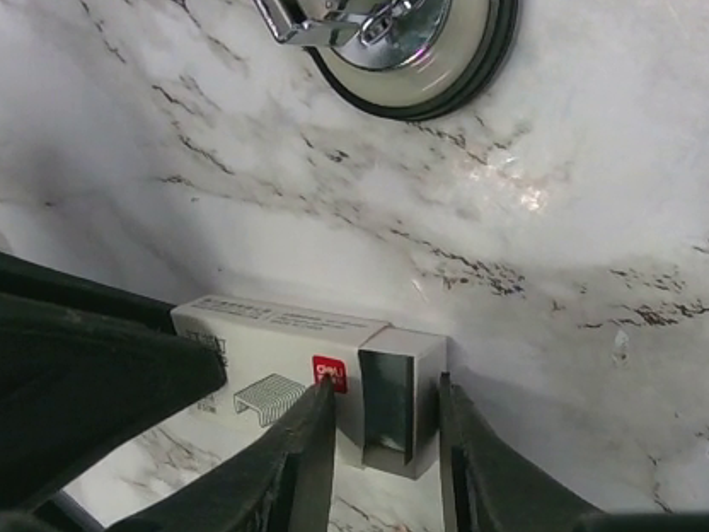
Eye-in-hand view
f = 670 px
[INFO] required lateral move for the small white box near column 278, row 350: Left
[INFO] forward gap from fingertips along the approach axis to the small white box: 0.4 inches
